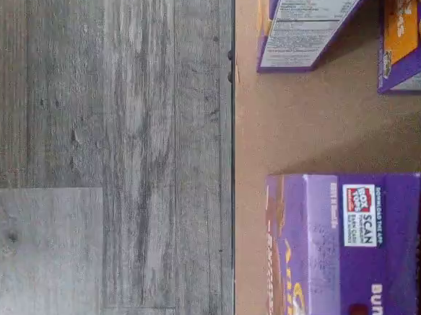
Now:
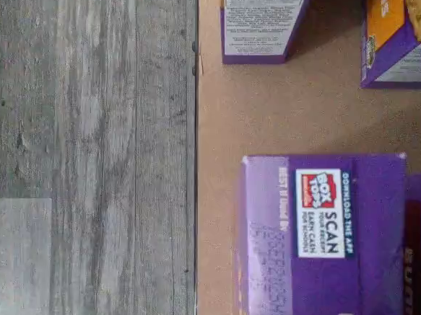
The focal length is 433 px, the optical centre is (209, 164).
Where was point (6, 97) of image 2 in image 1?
[59, 98]
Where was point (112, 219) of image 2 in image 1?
[155, 205]
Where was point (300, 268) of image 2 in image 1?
[345, 253]
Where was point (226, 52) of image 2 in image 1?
[261, 65]
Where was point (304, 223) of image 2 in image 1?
[348, 222]
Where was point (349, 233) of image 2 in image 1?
[380, 229]
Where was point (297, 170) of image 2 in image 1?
[344, 185]
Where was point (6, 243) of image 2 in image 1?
[64, 227]
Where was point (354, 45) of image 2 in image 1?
[372, 56]
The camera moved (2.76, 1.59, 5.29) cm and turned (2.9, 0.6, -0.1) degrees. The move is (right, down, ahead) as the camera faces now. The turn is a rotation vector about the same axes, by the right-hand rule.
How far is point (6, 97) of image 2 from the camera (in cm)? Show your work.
Same point in image 1: (59, 98)
Lens distortion: small
Corrected for the turn = (59, 98) rotated by (-2.9, -0.6, 0.1) degrees = (55, 120)
Disparity in x = 55 − 6 = 49 px
Pixels from centre = 55 − 209 = -154 px
Depth = (focal length × move right − pixels from centre × move ahead) / disparity = (433 × 2.76 − (-154) × 5.29) / 49 = (1195.08 − (-814.66)) / 49 = 2009.74 / 49 = 41.0 cm
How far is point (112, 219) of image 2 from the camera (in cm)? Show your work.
Same point in image 1: (155, 205)
Lens distortion: small
Corrected for the turn = (155, 205) rotated by (-2.9, -0.6, 0.1) degrees = (150, 227)
Disparity in x = 150 − 112 = 38 px
Pixels from centre = 150 − 209 = -59 px
Depth = (focal length × move right − pixels from centre × move ahead) / disparity = (433 × 2.76 − (-59) × 5.29) / 38 = (1195.08 − (-312.11)) / 38 = 1507.19 / 38 = 39.7 cm
